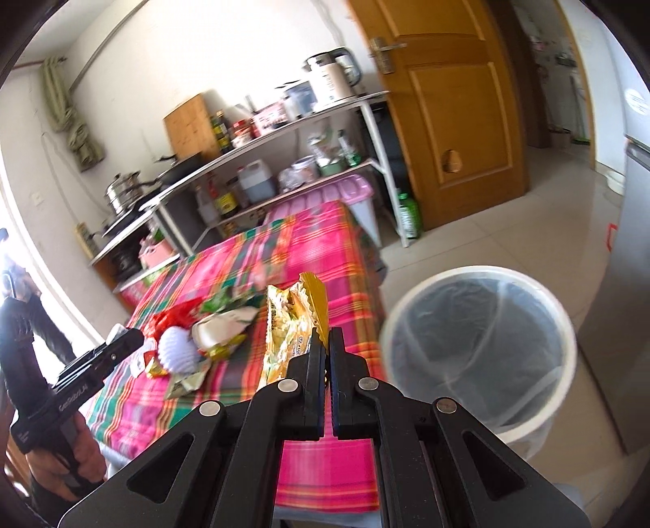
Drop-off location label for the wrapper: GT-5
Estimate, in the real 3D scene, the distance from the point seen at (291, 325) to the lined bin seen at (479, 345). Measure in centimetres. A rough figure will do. roughly 35 cm
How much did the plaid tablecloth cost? I can't tell its price from a photo.
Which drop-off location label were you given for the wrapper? GT-5
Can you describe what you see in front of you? My gripper is holding a shiny gold wrapper over a table with a colourful plaid cloth and a pile of rubbish, with a lined bin to the right and cluttered kitchen shelves and a wooden door behind.
